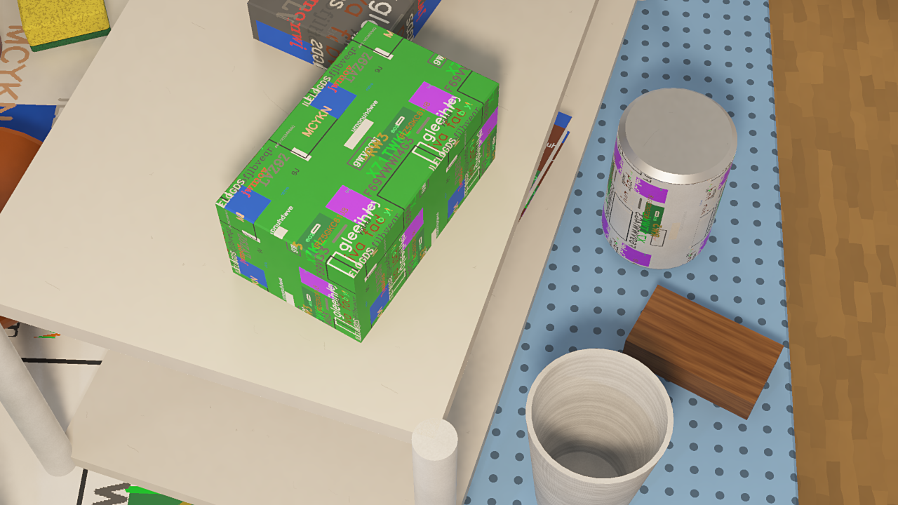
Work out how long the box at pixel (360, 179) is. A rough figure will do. 6 in
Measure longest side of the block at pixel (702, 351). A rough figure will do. 3 in
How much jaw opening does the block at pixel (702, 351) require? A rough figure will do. 2 in
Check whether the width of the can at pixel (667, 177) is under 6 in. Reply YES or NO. YES
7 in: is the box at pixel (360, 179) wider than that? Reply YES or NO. NO
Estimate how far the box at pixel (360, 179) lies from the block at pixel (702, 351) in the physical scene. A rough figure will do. 13 in
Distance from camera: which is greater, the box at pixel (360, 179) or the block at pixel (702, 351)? the block
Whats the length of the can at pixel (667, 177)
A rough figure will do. 5 in
